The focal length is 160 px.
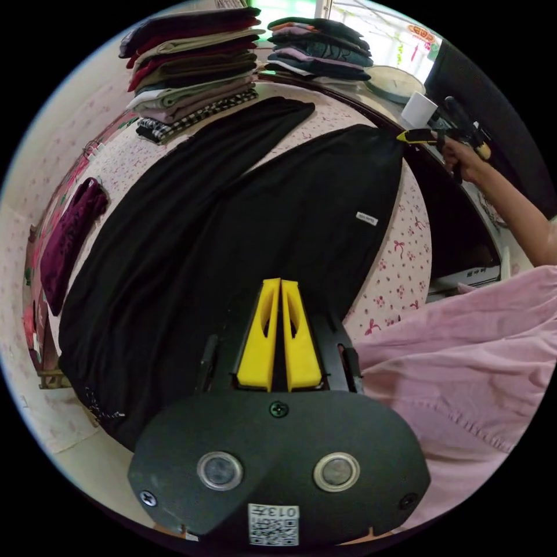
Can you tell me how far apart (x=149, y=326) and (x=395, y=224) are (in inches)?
20.03

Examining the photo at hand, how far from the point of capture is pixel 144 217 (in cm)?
25.7

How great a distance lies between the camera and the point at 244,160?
0.966 ft

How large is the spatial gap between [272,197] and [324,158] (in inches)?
6.52

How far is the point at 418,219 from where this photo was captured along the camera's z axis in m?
0.290

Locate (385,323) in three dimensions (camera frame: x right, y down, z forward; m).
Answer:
(0.181, 0.070, 0.246)

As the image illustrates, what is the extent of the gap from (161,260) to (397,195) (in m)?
0.517

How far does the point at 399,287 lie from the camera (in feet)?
0.849

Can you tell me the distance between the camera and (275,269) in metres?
0.251

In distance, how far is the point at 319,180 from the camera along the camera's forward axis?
28.5 cm

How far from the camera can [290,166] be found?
0.289 m

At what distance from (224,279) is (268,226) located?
4.44 inches

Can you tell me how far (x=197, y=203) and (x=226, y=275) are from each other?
161 mm

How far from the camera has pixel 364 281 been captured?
0.258m

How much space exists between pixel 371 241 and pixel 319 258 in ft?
0.361

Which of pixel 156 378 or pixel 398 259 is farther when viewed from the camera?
pixel 398 259

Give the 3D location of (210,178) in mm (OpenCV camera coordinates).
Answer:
(-146, -216, 281)

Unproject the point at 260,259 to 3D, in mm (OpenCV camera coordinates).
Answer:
(-32, -37, 252)

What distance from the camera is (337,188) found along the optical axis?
0.934ft
